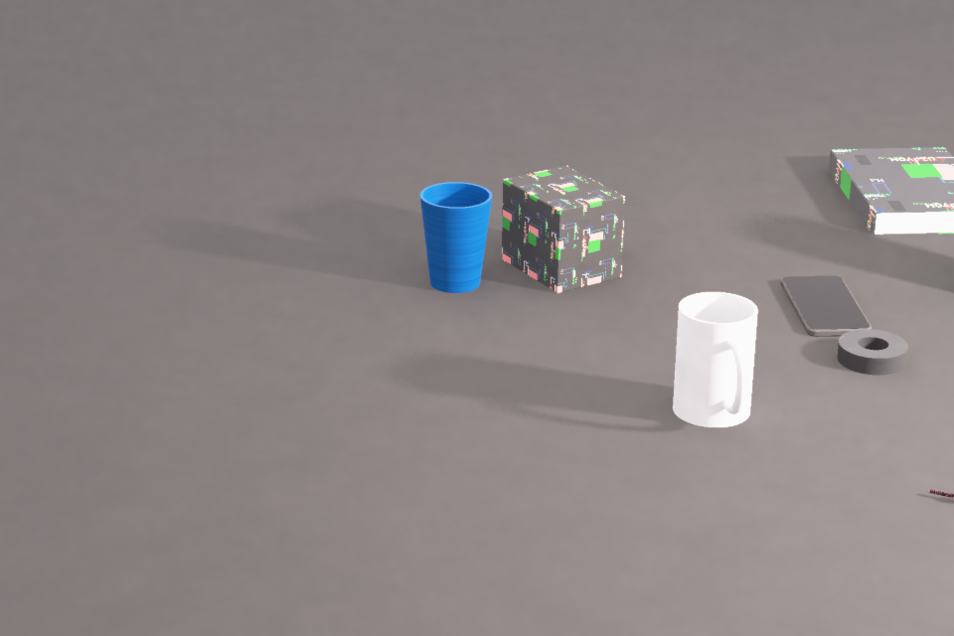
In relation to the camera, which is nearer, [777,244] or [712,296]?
[712,296]

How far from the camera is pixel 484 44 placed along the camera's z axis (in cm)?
322.9

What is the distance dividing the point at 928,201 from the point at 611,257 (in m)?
0.432

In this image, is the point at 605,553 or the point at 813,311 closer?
the point at 605,553

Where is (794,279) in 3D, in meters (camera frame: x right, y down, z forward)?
(0.356, -0.043, 2.412)

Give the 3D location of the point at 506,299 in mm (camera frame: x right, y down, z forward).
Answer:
(32, -20, 2371)

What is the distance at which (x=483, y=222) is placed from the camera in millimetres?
2357

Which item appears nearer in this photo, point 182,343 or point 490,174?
point 182,343

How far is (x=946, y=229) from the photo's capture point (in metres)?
2.565

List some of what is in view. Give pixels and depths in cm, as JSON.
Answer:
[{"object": "cup", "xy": [455, 234], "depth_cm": 234.7}]

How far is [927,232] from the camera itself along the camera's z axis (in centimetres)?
256.4

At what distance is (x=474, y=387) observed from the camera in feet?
7.127

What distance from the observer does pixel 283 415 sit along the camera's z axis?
2.108 metres

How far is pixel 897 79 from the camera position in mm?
3104

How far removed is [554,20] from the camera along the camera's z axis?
334.7 centimetres

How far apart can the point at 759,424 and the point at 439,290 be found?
44.8 centimetres

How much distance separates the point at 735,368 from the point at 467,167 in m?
0.760

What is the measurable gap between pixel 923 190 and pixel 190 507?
43.19 inches
